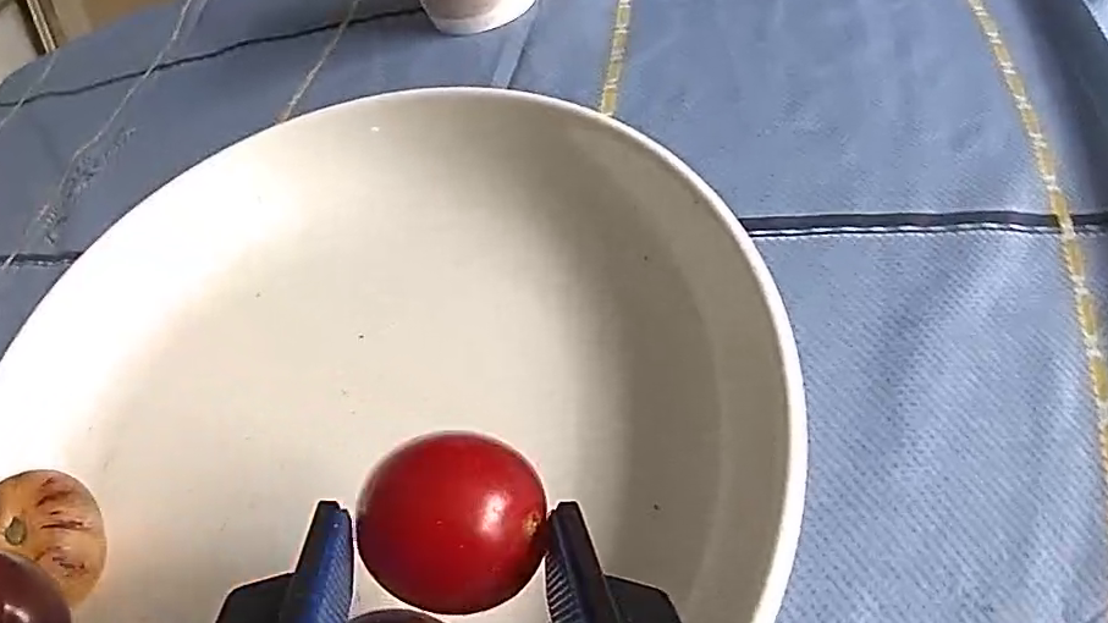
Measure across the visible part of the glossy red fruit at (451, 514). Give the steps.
True span ≈ 3.1 cm
Edges: (451, 431), (451, 616)
Span in pixels = 616 − 431 = 185 px
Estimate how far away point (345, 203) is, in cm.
25.3
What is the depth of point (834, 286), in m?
0.19
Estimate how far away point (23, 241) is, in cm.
36.7
